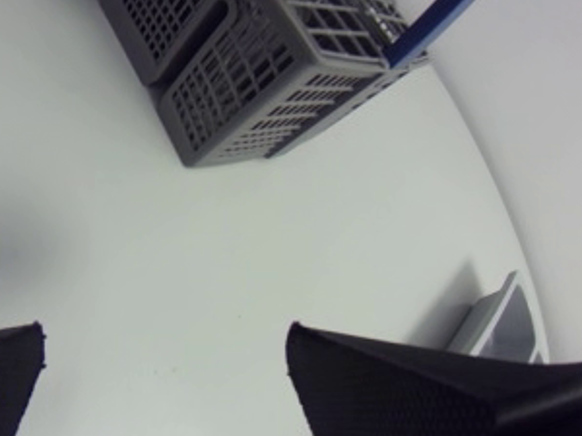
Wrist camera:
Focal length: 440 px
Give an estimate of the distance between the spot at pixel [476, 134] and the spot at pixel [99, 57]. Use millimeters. 604 millimeters or so.
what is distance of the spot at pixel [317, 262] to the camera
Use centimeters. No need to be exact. 31 centimeters from the camera.
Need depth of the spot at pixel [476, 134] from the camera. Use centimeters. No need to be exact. Around 68 centimeters.
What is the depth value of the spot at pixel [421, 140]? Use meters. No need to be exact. Approximately 0.51 meters.
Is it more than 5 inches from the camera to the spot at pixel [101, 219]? yep
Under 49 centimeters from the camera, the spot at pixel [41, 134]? yep
